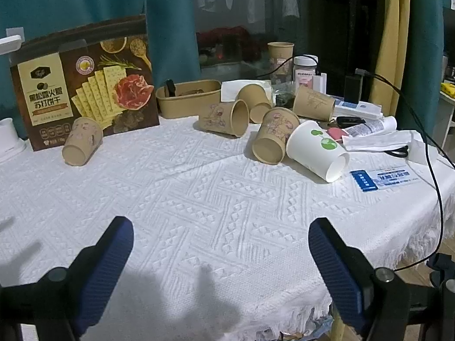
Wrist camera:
Is the white cup located at (x=311, y=147) to the right of the cloth located at (x=221, y=267) or to the left of it, in the image? Answer: right
The cloth located at (x=221, y=267) is the goal; which way does the brown paper cup located at (x=279, y=121) move relative to the camera: farther or closer? Answer: closer
Against the cloth located at (x=221, y=267), is the brown paper cup located at (x=279, y=121) down or up in the picture? Answer: up
